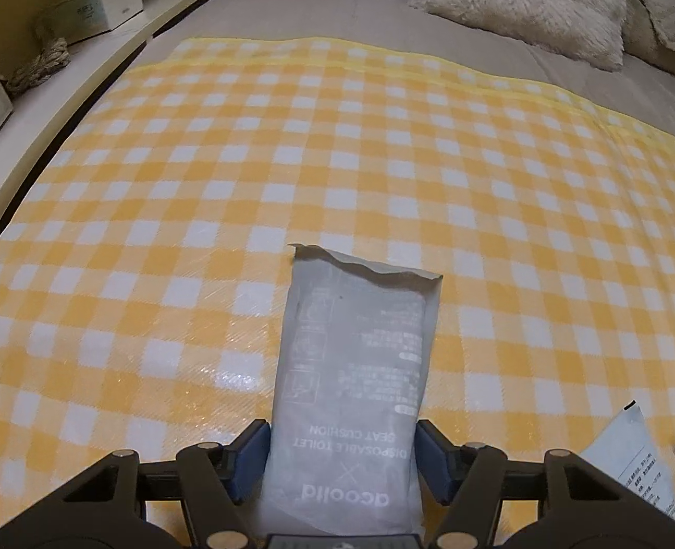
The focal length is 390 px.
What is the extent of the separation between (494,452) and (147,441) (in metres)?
0.140

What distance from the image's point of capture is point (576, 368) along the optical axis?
0.606 ft

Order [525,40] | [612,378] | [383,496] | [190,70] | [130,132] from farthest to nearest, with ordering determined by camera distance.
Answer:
[525,40]
[190,70]
[130,132]
[612,378]
[383,496]

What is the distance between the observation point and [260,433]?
126 mm

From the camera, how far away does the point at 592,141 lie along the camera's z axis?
316mm

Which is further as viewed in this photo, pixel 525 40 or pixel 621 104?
pixel 525 40

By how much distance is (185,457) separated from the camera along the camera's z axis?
88 mm

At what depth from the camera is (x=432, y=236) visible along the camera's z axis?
0.750 ft

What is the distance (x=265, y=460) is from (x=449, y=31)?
0.565m

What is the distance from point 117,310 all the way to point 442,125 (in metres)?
0.276

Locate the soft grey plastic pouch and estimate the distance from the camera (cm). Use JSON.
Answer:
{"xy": [353, 374], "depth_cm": 14.5}

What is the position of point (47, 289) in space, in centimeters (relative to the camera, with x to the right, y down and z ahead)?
(-17.2, 0.1, 18.5)

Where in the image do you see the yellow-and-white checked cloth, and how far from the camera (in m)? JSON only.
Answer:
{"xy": [291, 165], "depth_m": 0.256}

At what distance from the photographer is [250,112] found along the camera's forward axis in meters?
0.293

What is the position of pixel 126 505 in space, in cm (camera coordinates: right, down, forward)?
(-4.4, 4.5, 6.1)

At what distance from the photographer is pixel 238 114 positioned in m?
0.290

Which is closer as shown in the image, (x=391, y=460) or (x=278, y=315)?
(x=391, y=460)

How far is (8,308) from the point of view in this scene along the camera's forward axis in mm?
175
